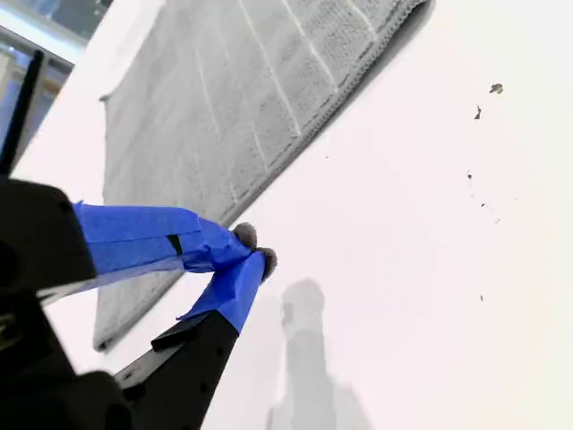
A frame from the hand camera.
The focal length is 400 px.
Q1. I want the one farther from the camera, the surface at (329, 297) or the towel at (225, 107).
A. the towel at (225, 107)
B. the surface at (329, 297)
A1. A. the towel at (225, 107)

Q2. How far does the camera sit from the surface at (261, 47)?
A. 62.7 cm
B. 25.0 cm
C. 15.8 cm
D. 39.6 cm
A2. B. 25.0 cm

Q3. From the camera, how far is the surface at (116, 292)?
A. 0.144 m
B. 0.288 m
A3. B. 0.288 m

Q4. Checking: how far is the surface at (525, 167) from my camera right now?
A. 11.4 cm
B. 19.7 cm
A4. A. 11.4 cm

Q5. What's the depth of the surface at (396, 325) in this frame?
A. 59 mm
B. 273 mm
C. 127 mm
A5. C. 127 mm

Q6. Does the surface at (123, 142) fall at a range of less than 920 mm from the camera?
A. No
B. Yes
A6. B. Yes

